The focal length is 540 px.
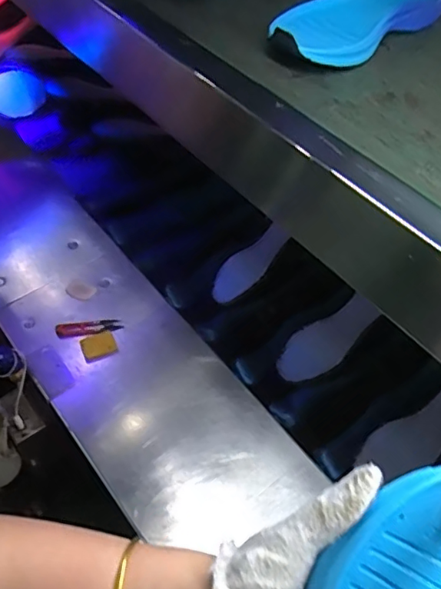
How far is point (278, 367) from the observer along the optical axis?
886mm

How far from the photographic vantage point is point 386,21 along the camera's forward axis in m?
0.587

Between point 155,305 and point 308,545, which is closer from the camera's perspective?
point 308,545

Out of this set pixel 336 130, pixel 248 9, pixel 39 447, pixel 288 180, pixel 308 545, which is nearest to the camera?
pixel 308 545

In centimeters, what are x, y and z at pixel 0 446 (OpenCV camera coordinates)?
(-33.0, 22.8, 79.9)

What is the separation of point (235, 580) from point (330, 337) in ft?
1.977

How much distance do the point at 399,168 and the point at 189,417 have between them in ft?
1.511

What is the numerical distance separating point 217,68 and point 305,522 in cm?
44.1

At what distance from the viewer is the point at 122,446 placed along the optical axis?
734mm

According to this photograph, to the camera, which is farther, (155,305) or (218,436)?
(155,305)

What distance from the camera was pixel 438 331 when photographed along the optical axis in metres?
0.915

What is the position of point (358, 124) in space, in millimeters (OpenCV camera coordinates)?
(128, -158, 504)

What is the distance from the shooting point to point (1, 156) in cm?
115.9

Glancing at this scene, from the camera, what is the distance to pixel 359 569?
309 mm

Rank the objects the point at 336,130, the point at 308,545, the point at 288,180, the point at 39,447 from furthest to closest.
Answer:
the point at 288,180 > the point at 39,447 > the point at 336,130 > the point at 308,545

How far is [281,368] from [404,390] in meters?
0.191

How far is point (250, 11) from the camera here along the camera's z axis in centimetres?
68.1

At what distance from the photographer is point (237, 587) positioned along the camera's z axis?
31.2cm

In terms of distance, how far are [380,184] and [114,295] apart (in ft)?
1.858

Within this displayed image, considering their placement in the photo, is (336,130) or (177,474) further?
(177,474)

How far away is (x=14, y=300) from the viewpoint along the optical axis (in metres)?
0.885

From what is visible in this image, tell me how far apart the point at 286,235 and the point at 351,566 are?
0.713 m

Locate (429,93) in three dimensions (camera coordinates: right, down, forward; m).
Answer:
(0.212, -0.204, 0.555)
